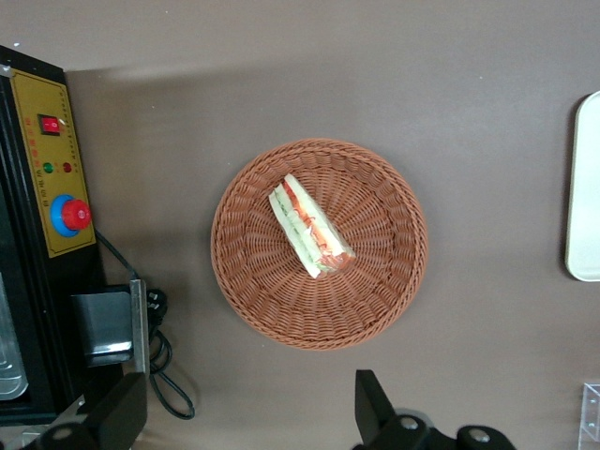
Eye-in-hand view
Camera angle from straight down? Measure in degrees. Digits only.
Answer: 10
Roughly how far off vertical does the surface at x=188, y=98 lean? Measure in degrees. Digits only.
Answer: 90
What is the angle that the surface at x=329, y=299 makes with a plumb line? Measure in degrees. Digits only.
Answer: 86
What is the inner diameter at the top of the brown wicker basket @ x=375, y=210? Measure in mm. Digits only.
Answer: 272
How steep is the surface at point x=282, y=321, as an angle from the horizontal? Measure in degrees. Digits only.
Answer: 56
